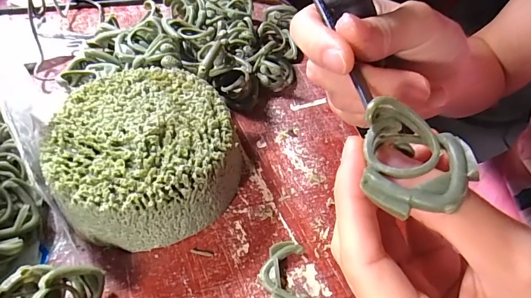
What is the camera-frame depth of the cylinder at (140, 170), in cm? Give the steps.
Opposite edges: (39, 158), (243, 160)
Actual size across the view ≈ 12.0 cm
Apparent size = √((243 - 39)² + (160 - 158)²) = 204 px
Focal length ≈ 350 px
Distance from the camera = focal length · actual size / apparent size = 350 · 12.0 / 204 = 20.6 cm
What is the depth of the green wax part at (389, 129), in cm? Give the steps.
Opposite edges: (400, 102), (400, 219)
Actual size across the view ≈ 3.7 cm
Apparent size = 219 - 102 = 117 px
Distance from the camera = focal length · actual size / apparent size = 350 · 3.7 / 117 = 11.1 cm
